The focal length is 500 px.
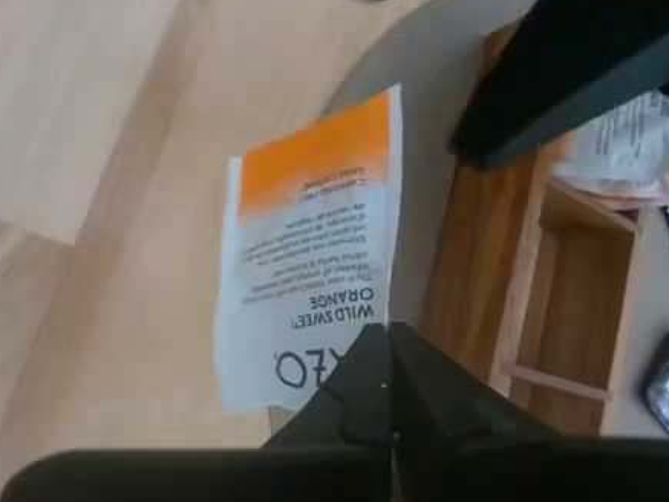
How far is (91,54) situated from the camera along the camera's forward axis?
0.165 metres

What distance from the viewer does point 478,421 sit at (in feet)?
0.208

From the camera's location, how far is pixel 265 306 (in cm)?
12.7

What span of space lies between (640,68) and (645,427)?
11.68 inches

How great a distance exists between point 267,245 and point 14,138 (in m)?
0.091

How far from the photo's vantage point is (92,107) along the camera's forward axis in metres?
0.165

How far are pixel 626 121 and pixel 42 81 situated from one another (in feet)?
0.696

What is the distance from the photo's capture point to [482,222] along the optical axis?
0.209m

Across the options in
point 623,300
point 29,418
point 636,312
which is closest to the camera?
point 29,418

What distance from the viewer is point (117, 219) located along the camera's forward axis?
168 mm

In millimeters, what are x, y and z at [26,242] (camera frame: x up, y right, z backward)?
(3, -96, -155)

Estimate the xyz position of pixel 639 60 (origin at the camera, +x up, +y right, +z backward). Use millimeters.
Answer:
(35, 56, -90)

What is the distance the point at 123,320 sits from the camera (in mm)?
168

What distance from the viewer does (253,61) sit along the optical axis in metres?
0.191

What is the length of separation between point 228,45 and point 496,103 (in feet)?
0.405

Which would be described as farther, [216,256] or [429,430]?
[216,256]

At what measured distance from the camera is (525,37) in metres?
0.105

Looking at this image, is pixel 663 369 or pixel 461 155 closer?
pixel 461 155

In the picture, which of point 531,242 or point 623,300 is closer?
point 531,242

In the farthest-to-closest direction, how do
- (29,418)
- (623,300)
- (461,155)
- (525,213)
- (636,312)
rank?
(636,312) → (623,300) → (525,213) → (29,418) → (461,155)

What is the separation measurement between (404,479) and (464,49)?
21.5 cm

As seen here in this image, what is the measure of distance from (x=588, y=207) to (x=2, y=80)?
0.221 metres

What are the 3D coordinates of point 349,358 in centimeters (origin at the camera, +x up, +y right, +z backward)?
(-1.9, 0.3, -8.5)
